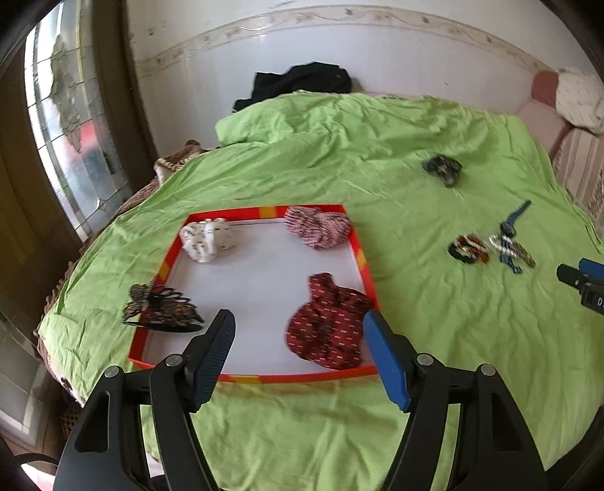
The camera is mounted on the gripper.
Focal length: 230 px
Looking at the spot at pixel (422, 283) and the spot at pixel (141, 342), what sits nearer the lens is the spot at pixel (141, 342).
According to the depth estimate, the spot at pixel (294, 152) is 543 millimeters from the camera.
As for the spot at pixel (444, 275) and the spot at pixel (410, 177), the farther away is the spot at pixel (410, 177).
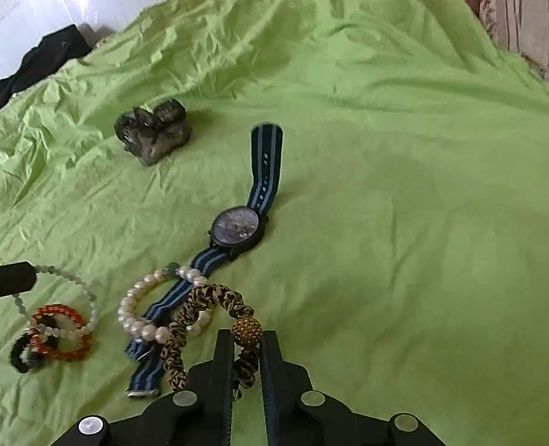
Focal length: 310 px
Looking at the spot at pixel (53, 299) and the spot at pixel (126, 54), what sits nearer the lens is the spot at pixel (53, 299).
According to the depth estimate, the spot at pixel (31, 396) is 143 millimeters from the camera.
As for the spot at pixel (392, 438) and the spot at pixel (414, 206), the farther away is the spot at pixel (414, 206).
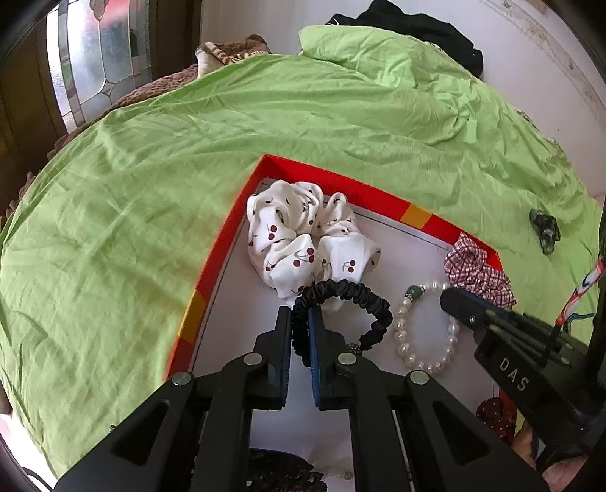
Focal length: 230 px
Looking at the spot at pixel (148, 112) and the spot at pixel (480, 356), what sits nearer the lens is the spot at pixel (480, 356).
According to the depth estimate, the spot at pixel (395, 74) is 336 millimeters from the camera.
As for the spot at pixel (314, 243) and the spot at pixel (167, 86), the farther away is the spot at pixel (167, 86).
